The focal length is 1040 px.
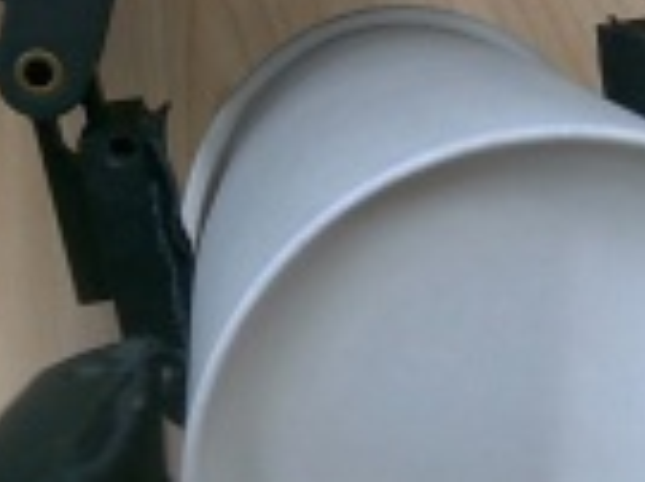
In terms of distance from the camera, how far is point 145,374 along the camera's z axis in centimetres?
8.8

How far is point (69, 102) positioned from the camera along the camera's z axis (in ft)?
0.396

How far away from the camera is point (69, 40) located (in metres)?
0.119

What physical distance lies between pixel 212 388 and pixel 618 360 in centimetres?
3.0

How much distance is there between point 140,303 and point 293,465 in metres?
0.058

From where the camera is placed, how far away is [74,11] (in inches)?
4.66

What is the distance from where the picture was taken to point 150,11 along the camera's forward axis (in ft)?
0.918

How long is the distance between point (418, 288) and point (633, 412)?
19 millimetres

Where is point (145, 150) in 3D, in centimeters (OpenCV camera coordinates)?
(-2.0, -1.0, 12.4)

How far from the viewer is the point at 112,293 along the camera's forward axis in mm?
130

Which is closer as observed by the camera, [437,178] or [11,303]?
[437,178]

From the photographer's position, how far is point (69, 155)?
0.420 ft

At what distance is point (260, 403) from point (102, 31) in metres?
0.059

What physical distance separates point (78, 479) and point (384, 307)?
25 millimetres

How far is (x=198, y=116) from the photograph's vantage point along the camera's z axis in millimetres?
254

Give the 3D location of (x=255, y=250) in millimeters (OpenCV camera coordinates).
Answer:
(-5, 1, 77)

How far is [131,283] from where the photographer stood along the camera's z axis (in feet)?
0.422

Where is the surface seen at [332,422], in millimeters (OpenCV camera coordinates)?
(1, 13, 76)

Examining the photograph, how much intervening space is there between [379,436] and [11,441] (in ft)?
0.091
